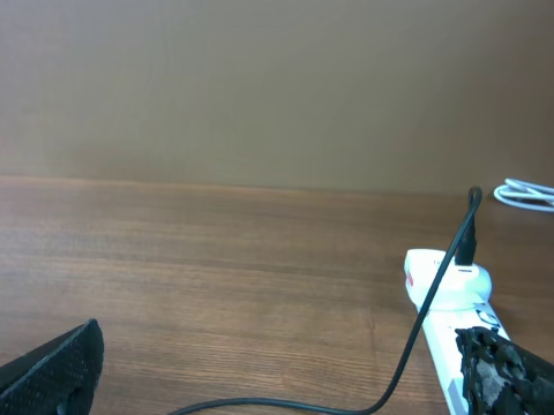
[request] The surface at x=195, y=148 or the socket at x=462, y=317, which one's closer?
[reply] The socket at x=462, y=317.
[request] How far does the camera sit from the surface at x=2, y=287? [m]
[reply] Approximately 0.394m.
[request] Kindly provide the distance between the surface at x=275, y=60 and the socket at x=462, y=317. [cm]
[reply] Looks like 42.2cm.
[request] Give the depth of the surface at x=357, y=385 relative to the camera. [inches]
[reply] Around 11.5in.
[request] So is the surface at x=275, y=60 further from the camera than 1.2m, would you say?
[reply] No.
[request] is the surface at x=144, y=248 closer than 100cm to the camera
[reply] Yes.
